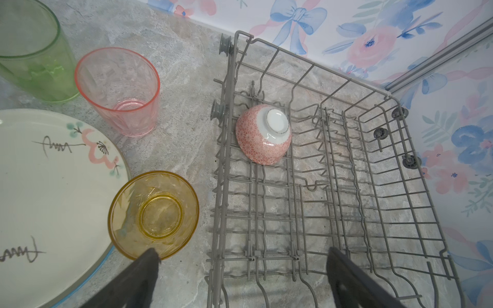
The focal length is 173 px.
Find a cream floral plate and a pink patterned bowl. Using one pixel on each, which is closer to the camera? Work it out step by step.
Cream floral plate: pixel (53, 187), depth ≈ 19.9 cm
Pink patterned bowl: pixel (264, 134), depth ≈ 29.6 cm
Compare the depths: 19.9 < 29.6
Answer: cream floral plate
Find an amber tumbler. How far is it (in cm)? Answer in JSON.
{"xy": [152, 215], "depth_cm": 25.1}
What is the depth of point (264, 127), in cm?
29.6
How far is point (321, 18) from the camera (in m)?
0.434
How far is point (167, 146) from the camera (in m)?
0.287
